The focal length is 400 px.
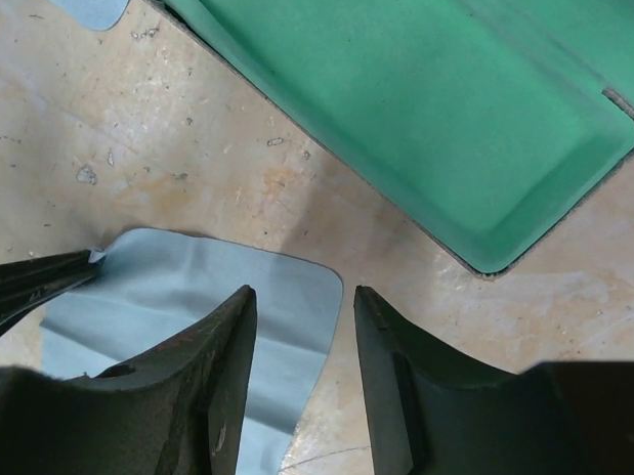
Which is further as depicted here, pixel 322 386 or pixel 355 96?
pixel 322 386

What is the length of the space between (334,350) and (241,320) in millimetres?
74

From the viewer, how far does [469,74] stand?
13.2 centimetres

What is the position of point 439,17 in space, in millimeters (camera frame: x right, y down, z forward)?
(39, -71, 128)

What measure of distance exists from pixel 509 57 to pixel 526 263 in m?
0.07

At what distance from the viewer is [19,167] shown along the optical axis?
0.17 m

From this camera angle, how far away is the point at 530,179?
139mm

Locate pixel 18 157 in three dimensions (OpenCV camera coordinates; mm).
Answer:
(-130, -35, 173)

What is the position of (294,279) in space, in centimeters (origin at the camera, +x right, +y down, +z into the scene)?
(-0.9, 1.8, 16.8)

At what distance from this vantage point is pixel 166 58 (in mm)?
149

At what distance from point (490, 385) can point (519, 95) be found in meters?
0.12

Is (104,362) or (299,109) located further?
(104,362)

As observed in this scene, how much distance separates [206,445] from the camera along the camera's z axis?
76 mm

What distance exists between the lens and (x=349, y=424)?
186 millimetres

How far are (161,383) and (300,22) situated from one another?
0.12 meters

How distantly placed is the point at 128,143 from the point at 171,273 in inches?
2.27

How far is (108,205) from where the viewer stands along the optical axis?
0.566 feet

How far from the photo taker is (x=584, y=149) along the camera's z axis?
13.1cm

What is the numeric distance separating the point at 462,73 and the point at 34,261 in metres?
0.17

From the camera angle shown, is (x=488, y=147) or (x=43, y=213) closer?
(x=488, y=147)

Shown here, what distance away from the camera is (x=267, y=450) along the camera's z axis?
20.0 centimetres

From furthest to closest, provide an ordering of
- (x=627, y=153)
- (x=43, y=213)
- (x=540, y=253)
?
(x=43, y=213)
(x=540, y=253)
(x=627, y=153)

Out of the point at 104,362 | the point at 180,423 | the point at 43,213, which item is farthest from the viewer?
the point at 104,362
